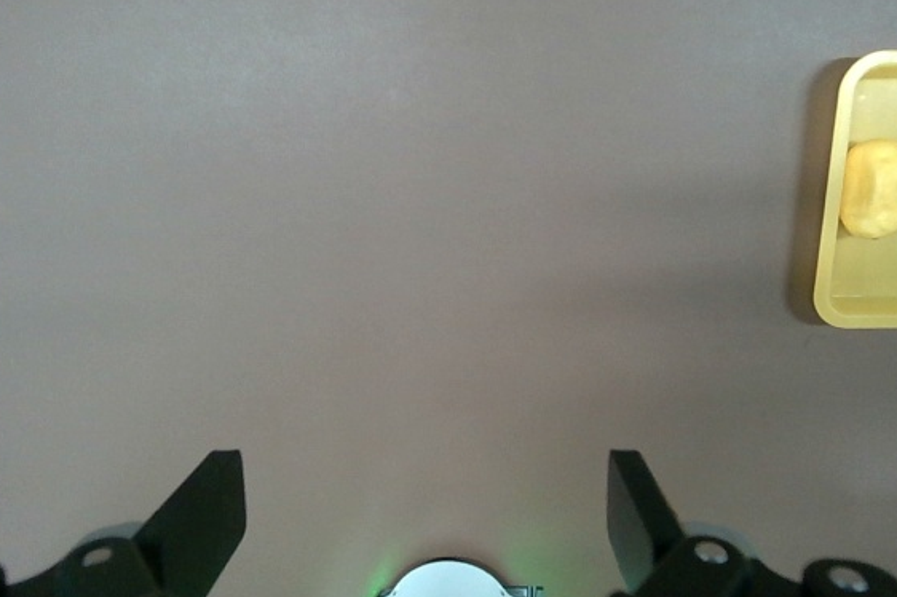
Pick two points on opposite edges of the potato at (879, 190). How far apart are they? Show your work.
True span ≈ 8.9 cm
Edges: (874, 238), (885, 141)
Span in pixels = √((885 - 874)² + (238 - 141)²) = 98 px
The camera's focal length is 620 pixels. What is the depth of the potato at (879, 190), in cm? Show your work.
Distance from the camera = focal length · true span / span in pixels = 620 · 8.9 / 98 = 56.3 cm
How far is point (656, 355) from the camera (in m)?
0.64
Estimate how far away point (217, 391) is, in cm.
67.7
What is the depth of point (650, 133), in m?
0.59
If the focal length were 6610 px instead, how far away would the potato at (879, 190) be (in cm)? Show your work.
Distance from the camera = focal length · true span / span in pixels = 6610 · 8.9 / 98 = 600.3 cm
